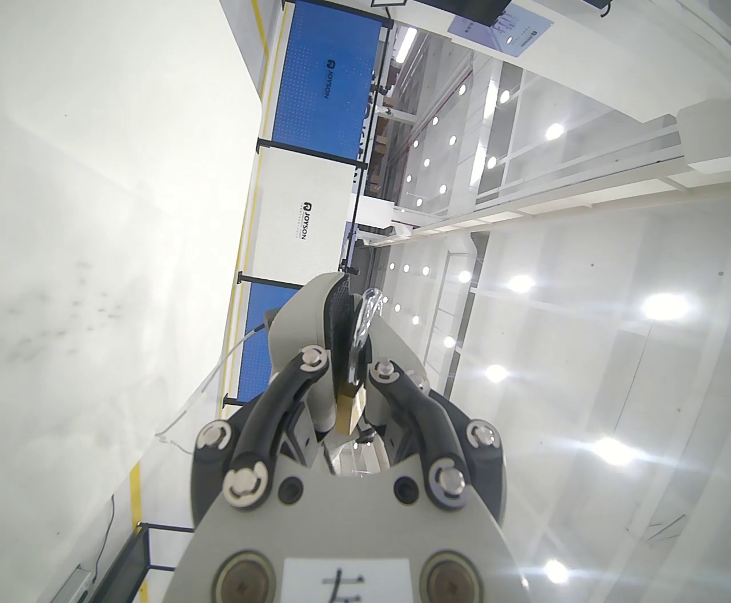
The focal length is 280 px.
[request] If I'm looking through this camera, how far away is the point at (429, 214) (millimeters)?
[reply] 11585 mm.
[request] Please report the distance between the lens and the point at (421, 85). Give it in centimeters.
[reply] 1151.8 cm.
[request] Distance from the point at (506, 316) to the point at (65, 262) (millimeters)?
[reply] 10300 mm.
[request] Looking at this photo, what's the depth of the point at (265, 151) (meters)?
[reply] 2.792 m.
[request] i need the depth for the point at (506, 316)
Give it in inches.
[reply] 355.0 in.
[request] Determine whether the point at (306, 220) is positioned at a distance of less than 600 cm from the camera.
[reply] Yes.
